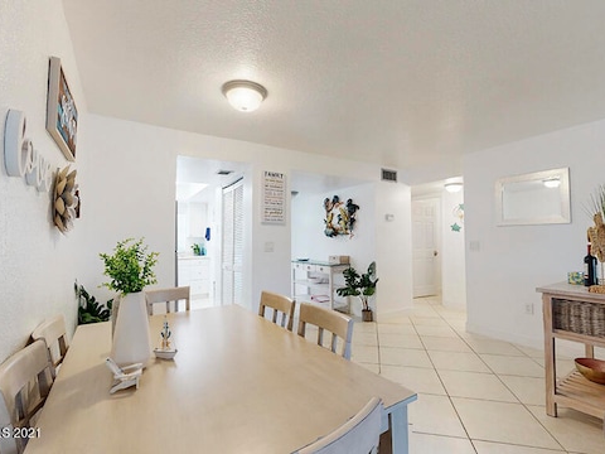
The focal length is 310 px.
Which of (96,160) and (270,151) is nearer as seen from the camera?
(96,160)

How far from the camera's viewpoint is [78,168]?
215cm

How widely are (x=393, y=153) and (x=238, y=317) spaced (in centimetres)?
291

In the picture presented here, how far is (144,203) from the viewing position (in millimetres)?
2882

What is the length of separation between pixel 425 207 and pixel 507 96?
398 cm

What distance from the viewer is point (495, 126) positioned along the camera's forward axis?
2.91 m

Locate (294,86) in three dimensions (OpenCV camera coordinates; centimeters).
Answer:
(-5, -98, 218)

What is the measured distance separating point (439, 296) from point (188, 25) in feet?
20.0

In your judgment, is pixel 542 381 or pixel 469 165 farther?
pixel 469 165

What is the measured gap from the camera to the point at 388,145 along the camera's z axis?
353 cm

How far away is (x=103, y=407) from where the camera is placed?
0.82 metres

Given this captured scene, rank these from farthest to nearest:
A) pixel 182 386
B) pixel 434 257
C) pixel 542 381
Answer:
pixel 434 257, pixel 542 381, pixel 182 386

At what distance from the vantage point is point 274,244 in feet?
11.5

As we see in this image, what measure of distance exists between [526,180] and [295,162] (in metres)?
2.51

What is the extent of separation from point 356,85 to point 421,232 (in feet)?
14.9

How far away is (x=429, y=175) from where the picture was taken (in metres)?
4.41

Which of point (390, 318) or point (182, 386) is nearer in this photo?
point (182, 386)

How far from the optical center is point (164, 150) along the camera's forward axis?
2988mm

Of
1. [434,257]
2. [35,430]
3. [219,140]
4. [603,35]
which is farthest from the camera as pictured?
[434,257]

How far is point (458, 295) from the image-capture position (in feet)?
17.1

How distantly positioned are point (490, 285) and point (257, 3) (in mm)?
3625

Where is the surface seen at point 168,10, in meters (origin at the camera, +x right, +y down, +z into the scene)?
(-0.62, -1.01, 1.48)

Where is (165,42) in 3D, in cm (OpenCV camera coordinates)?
(-74, -100, 171)
